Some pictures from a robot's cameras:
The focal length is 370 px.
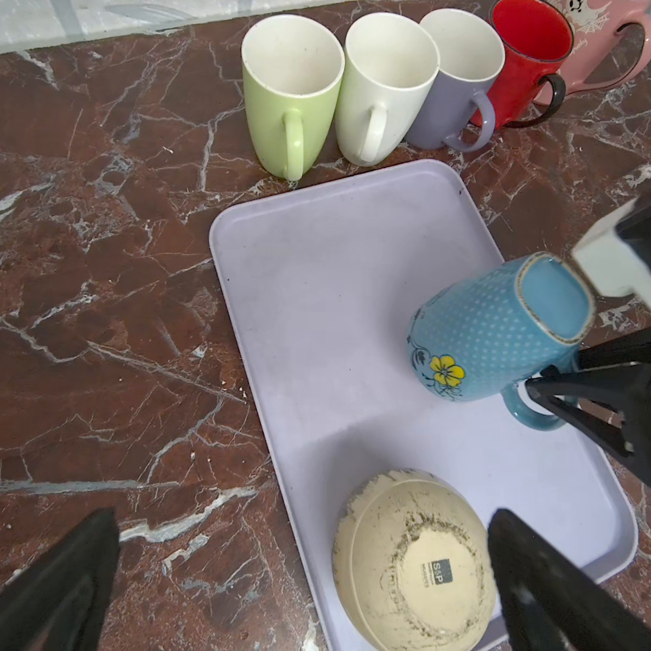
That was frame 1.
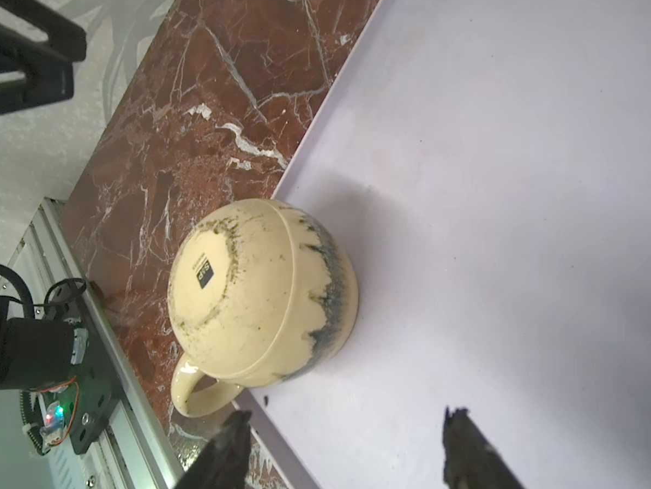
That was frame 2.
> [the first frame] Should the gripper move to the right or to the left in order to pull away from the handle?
Left
